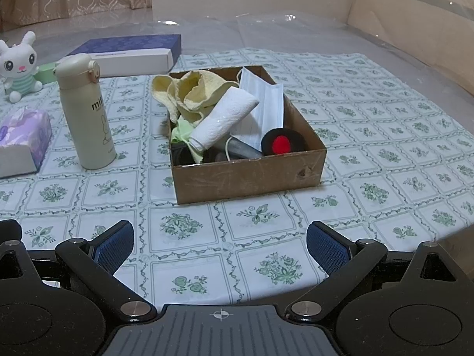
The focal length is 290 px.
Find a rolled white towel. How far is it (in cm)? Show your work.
Location: (223, 119)
Edge pixels: (192, 148), (247, 92)
Apparent span = √((247 − 192)² + (148 − 92)²) = 78 px
Actual span ≈ 11.7 cm
Depth = focal length × actual span / apparent span = 290 × 11.7 / 78 = 43.5 cm
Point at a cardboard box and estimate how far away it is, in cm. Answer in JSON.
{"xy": [249, 176], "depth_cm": 37.8}
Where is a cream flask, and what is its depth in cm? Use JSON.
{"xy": [87, 115], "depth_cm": 39.9}
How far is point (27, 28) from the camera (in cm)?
176.1
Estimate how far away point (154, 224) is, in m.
0.355
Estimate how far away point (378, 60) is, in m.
0.999
